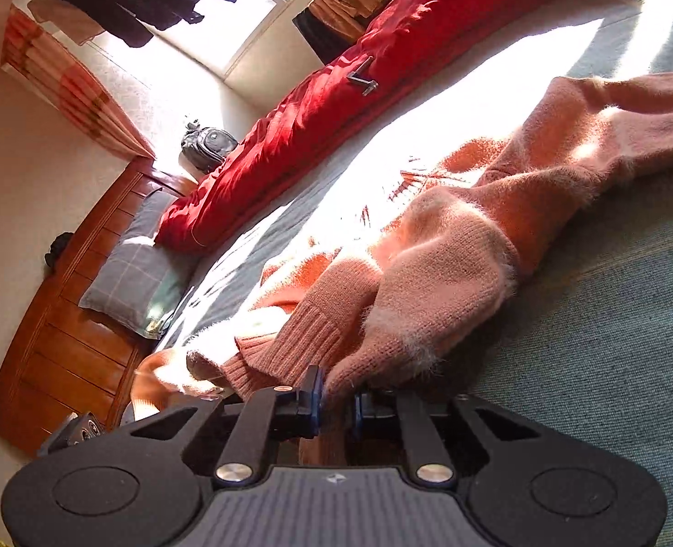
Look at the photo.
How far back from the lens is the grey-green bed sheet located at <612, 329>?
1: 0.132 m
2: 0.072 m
1
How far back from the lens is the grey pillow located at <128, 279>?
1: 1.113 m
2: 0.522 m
1
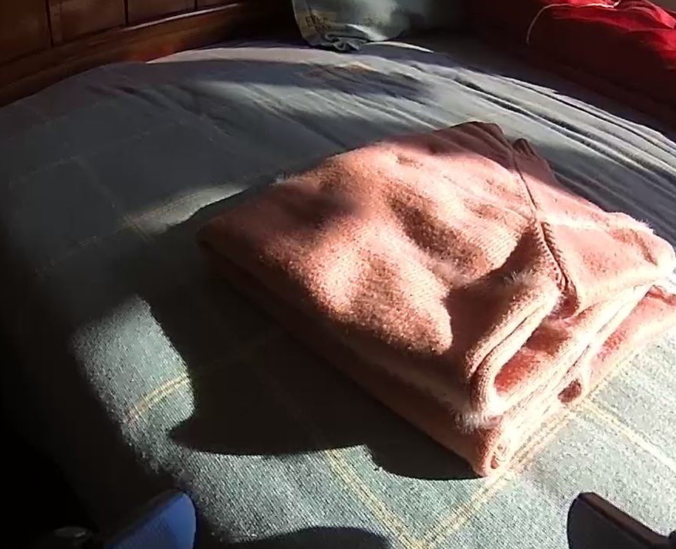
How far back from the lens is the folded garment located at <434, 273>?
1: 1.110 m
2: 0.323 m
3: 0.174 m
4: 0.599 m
2
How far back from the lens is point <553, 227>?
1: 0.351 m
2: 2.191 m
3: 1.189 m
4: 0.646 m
1
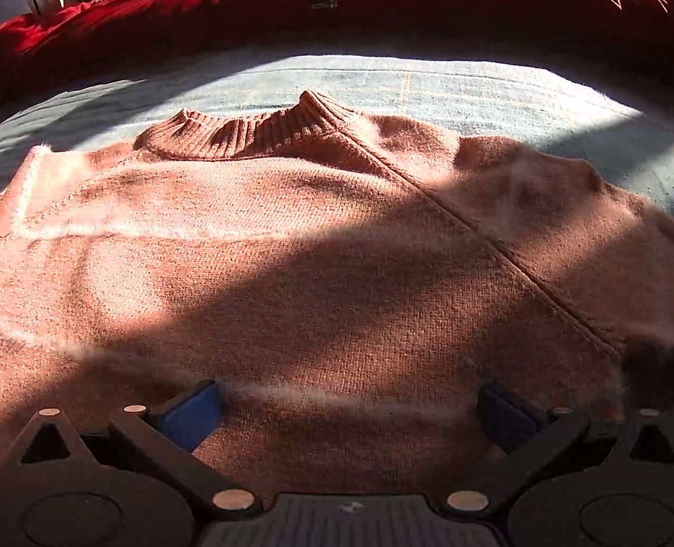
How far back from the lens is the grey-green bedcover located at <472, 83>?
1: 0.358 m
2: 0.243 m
1
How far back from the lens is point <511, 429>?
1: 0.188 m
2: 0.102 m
2
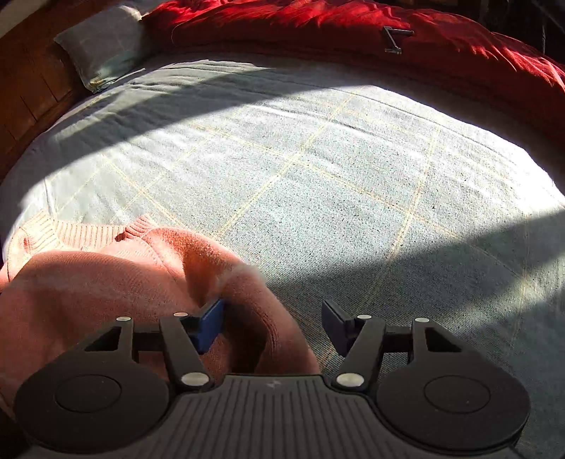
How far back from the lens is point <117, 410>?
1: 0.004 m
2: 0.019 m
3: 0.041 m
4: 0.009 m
3
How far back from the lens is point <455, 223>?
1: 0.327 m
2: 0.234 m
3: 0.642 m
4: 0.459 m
2
